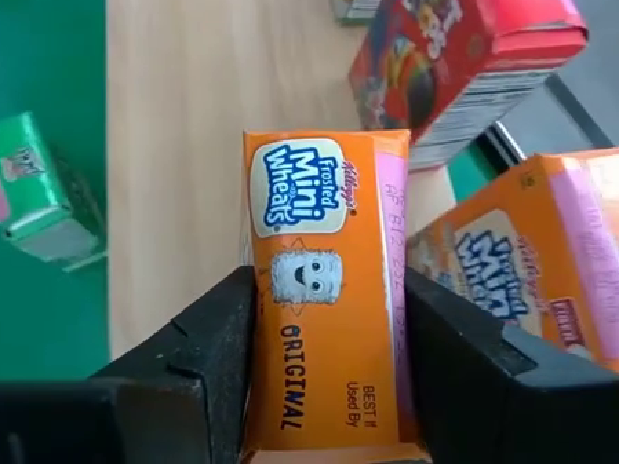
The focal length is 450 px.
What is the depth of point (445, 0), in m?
0.173
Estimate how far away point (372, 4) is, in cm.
27.4
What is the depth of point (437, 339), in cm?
7.9
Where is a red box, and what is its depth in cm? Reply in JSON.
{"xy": [476, 30], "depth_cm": 15.9}
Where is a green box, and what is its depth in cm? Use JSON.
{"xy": [47, 214], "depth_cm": 25.3}
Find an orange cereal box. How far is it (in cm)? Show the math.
Location: (326, 176)
Endpoints: (260, 295), (403, 294)
Size in the image = sqrt((403 - 260)**2 + (295 - 294)**2) = 143 px
Real size ~ 2.8 cm
Depth = focal length * real size / size in the image = 450 * 2.8 / 143 = 8.8 cm
